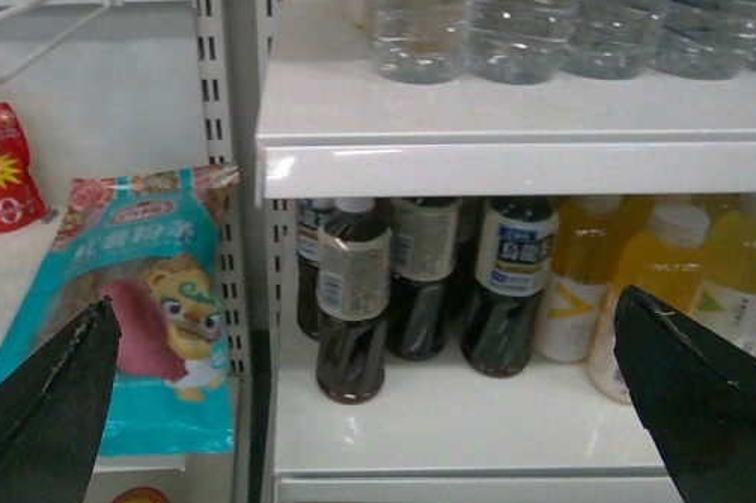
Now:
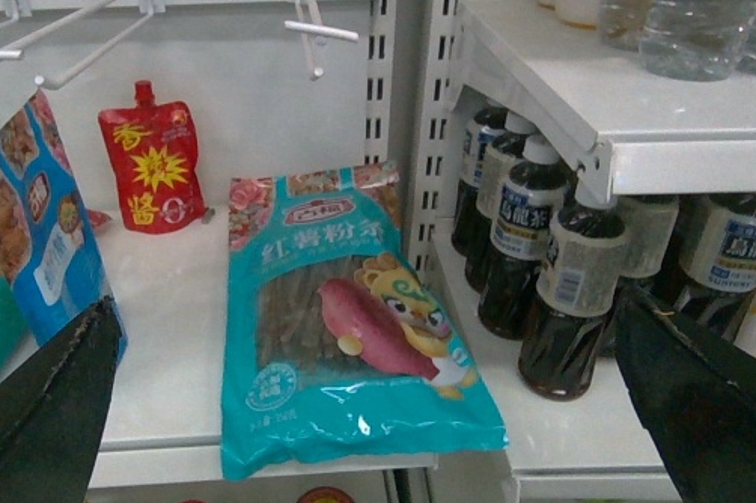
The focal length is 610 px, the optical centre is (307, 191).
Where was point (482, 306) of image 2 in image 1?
[298, 308]
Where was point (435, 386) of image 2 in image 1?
[177, 388]
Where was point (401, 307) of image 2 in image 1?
[176, 309]
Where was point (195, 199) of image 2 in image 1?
[33, 200]
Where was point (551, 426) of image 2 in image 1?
[330, 430]
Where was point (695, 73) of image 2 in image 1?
[415, 75]
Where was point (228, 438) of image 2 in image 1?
out of view
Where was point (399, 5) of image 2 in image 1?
[231, 5]
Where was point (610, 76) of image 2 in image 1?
[339, 78]
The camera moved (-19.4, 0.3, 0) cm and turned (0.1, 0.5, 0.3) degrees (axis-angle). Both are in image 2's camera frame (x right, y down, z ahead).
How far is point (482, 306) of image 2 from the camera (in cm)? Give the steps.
Same point in image 1: (298, 308)
Lens distortion: small
With the camera's turn undone = (298, 308) rotated by (-0.1, -0.5, -0.3) degrees = (293, 309)
Parallax in x = 293 - 482 = -189 px
Pixels from centre = 293 - 307 = -14 px
Depth = (focal length · move right - pixels from centre · move ahead) / parallax = (610 · (-19.4) - (-14) · 0) / (-189) = (-11834 - 0) / (-189) = -11834 / (-189) = 62.6 cm
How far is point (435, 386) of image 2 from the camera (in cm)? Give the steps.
Same point in image 1: (177, 388)
Lens distortion: small
With the camera's turn undone = (177, 388) rotated by (-0.1, -0.5, -0.3) degrees = (172, 390)
Parallax in x = 172 - 435 = -263 px
Pixels from centre = 172 - 307 = -135 px
Depth = (focal length · move right - pixels from centre · move ahead) / parallax = (610 · (-19.4) - (-135) · 0) / (-263) = (-11834 - 0) / (-263) = -11834 / (-263) = 45.0 cm
